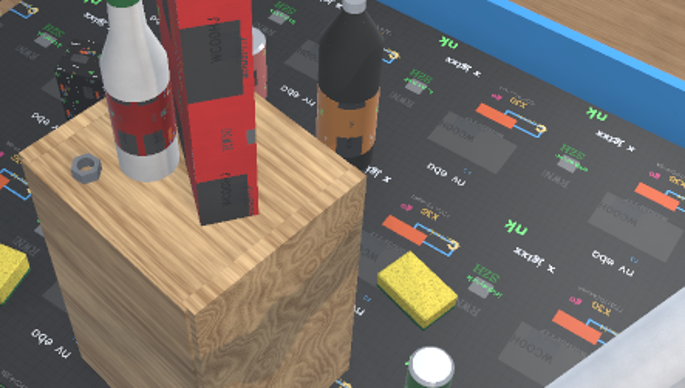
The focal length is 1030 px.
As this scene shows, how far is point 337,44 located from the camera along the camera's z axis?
4.434 feet

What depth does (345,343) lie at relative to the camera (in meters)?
1.278

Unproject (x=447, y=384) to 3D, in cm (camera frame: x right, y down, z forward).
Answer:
(12.1, 21.8, 119.7)

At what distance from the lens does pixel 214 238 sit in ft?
3.205

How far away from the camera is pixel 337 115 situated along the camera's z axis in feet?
4.724

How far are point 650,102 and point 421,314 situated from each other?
52.0cm

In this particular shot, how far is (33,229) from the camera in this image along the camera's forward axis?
145.8cm

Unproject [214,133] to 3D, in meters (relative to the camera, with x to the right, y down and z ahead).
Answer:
(-0.110, -0.052, 0.887)

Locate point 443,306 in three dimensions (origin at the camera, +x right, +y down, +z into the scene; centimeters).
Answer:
(13.3, 14.9, 137.4)

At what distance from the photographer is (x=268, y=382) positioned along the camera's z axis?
1.157 meters

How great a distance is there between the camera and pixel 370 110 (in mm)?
1447

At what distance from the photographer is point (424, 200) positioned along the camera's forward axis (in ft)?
4.980

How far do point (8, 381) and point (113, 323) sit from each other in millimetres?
271

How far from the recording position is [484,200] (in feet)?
4.995
